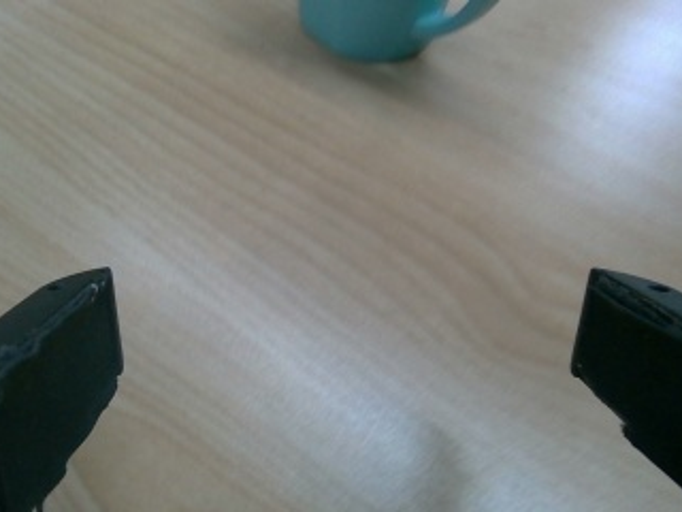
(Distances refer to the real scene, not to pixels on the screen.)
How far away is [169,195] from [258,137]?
0.05 m

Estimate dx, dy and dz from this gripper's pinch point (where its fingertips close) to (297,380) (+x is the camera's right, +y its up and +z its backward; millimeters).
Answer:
(-13, -32, -28)

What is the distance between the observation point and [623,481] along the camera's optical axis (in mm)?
136

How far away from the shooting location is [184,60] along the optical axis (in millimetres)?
220

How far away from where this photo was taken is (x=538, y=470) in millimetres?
135

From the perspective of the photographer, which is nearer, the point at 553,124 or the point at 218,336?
the point at 218,336

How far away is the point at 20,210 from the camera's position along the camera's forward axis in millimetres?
164

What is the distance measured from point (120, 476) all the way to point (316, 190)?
0.383 feet

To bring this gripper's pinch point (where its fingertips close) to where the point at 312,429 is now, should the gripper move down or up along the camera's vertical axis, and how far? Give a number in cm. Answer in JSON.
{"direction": "down", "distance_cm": 4.4}

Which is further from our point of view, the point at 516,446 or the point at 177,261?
the point at 177,261

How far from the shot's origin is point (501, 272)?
0.17 meters

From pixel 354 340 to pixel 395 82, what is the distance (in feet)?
0.44

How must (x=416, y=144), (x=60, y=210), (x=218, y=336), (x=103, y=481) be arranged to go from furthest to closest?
(x=416, y=144)
(x=60, y=210)
(x=218, y=336)
(x=103, y=481)

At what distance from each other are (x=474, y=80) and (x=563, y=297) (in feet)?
0.39

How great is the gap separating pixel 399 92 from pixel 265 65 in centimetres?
6.6

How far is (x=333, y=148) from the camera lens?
196 mm

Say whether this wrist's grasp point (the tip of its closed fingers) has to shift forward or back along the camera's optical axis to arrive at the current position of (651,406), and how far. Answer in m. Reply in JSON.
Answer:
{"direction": "back", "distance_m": 0.039}

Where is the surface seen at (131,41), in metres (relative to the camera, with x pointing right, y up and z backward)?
(-0.106, 0.108, -0.225)

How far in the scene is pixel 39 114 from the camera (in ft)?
0.63

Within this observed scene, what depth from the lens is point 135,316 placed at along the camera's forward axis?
0.481 feet

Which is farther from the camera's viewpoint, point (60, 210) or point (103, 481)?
point (60, 210)

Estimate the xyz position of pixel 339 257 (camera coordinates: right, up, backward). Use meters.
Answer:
(-0.001, 0.000, -0.167)

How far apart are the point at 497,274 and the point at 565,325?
27mm

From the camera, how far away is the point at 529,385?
0.487ft

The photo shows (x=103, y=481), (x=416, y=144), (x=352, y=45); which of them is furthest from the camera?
(x=352, y=45)

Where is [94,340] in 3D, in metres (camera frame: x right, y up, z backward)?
(-0.040, -0.014, -0.072)

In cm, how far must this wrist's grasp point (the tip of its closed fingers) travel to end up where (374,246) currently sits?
6.0
